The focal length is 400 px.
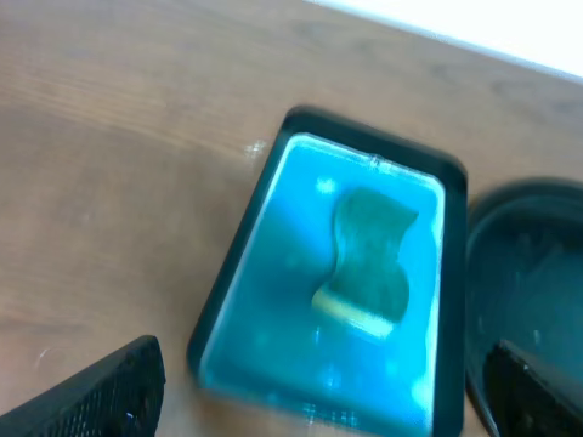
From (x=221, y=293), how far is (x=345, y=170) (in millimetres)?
173

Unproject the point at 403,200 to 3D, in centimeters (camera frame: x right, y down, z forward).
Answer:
(11.1, -1.7, 38.0)

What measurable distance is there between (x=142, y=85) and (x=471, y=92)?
0.416m

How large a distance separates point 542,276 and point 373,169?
0.640ft

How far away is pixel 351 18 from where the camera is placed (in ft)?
1.862

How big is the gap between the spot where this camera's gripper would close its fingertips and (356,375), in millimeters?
211

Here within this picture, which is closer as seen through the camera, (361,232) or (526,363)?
(526,363)

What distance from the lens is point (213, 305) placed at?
0.294 metres

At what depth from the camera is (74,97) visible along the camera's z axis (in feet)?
1.299

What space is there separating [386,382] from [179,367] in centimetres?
14.9

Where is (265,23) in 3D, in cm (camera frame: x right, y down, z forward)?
(-3.3, -25.7, 52.2)

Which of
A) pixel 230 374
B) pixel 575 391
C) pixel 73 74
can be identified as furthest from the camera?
pixel 73 74

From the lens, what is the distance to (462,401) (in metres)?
0.265

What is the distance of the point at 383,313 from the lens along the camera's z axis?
0.948ft

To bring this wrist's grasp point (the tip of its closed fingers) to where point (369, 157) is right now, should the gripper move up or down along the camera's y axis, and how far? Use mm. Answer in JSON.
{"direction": "up", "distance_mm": 97}

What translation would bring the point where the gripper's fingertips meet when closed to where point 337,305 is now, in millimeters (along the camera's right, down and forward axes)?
(27, 31, 198)

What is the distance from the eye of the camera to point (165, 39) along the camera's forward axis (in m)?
0.468

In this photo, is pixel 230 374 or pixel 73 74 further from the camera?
pixel 73 74

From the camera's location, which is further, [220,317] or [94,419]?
[220,317]

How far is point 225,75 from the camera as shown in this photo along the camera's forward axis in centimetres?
45.1

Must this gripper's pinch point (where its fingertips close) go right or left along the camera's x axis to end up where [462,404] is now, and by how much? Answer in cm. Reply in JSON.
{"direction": "right", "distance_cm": 11.1}

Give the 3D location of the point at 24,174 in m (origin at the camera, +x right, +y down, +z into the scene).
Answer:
(-0.219, -0.037, 0.343)

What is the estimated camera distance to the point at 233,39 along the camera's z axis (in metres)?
0.492

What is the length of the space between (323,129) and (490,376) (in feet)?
1.096

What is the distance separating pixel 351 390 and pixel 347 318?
0.050m

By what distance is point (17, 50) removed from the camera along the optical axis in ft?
1.373

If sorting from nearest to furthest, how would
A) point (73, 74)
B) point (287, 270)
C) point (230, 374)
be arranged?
point (230, 374) → point (287, 270) → point (73, 74)
